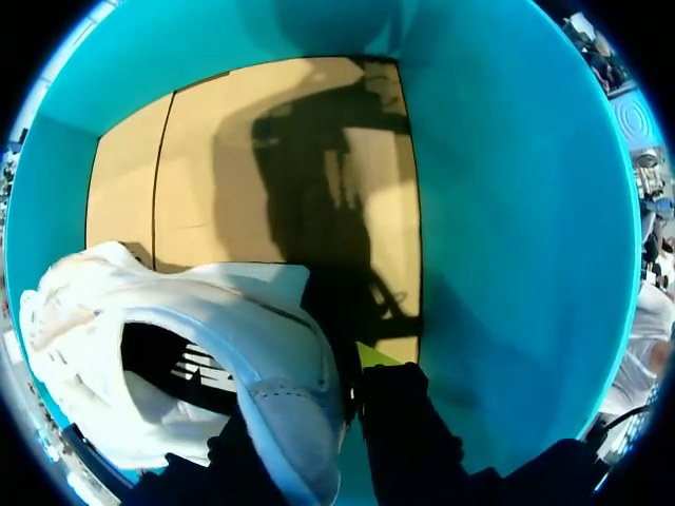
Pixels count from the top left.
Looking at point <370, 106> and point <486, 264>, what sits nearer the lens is point <486, 264>.
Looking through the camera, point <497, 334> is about 6.7 centimeters away.
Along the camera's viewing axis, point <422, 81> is 10.3 centimeters out.
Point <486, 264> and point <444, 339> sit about 5.7 centimeters from each other.
